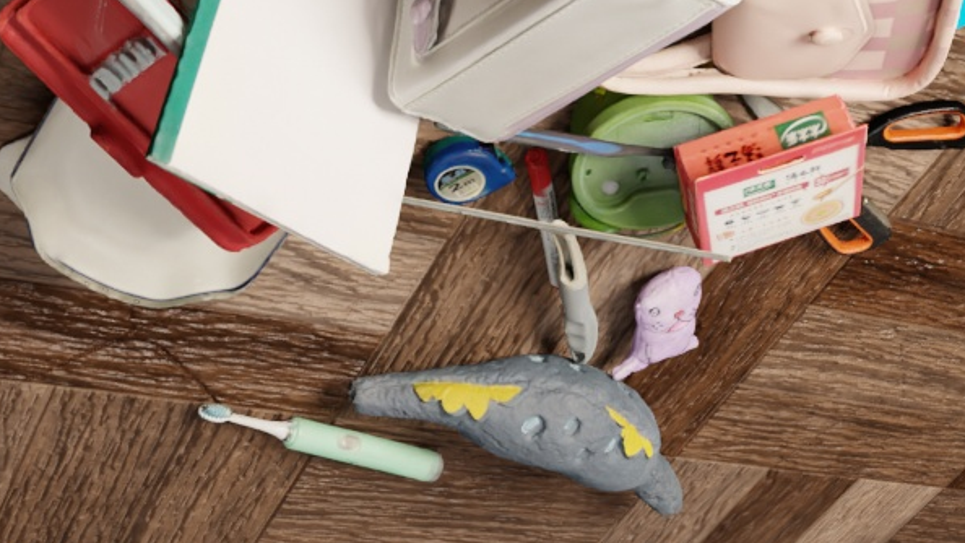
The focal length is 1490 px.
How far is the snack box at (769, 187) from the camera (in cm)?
96.1
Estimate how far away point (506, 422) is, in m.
1.171
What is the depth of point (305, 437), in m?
1.192
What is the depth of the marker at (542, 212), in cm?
108.4
